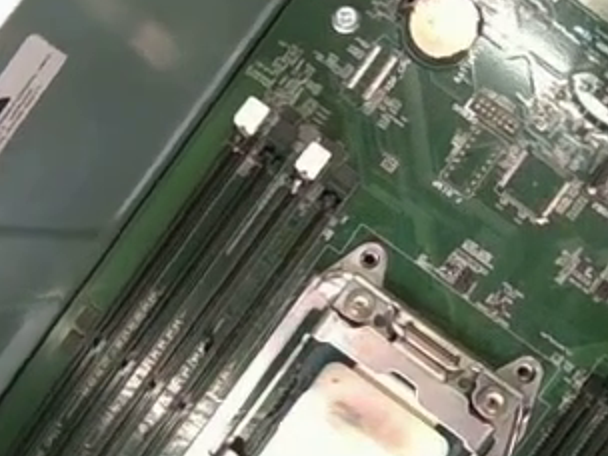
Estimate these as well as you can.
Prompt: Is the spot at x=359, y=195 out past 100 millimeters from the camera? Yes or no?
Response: yes

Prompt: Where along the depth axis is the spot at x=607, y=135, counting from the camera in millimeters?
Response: 229 millimeters

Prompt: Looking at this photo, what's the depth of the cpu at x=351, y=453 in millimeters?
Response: 221 millimeters

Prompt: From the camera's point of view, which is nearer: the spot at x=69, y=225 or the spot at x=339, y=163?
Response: the spot at x=69, y=225

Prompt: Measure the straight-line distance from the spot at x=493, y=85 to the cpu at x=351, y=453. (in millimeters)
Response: 113 millimeters

